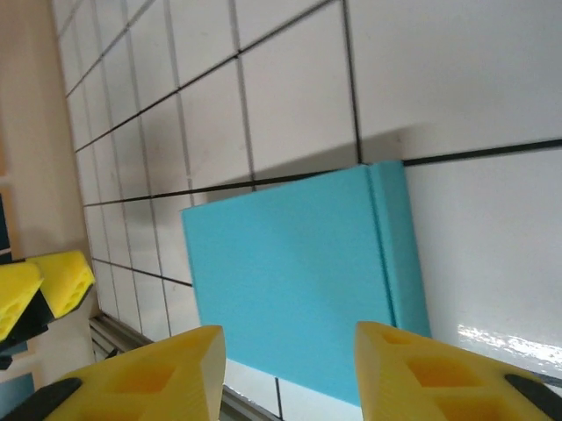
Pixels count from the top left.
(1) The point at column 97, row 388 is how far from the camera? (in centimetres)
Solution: 6.0 centimetres.
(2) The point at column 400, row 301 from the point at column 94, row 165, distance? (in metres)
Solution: 0.554 metres.
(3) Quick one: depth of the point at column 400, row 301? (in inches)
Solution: 6.7 inches.
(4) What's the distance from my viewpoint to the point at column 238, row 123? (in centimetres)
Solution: 27.8 centimetres.
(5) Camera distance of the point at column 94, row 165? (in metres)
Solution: 0.567 metres.
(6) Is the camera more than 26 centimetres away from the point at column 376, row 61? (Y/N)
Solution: N.
